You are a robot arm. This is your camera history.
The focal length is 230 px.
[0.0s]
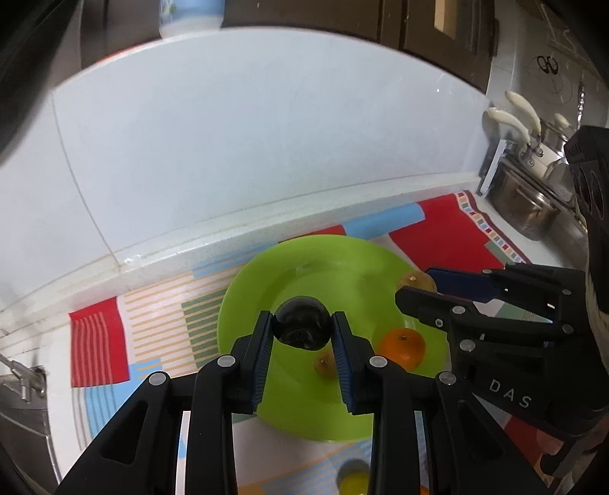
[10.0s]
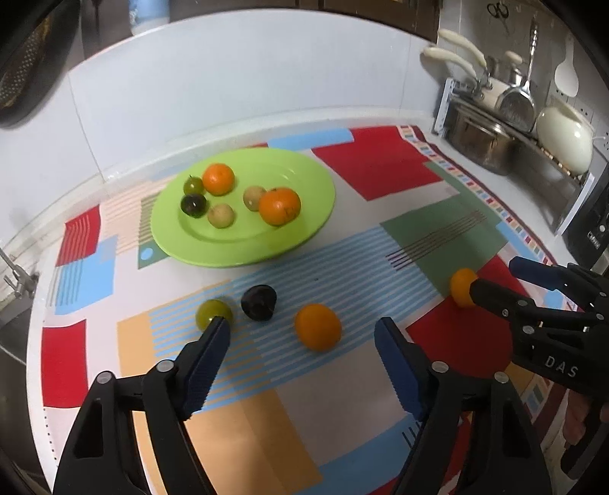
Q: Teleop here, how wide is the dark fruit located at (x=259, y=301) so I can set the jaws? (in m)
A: 0.026
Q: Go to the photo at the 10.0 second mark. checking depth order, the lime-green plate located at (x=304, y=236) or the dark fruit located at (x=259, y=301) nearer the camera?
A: dark fruit
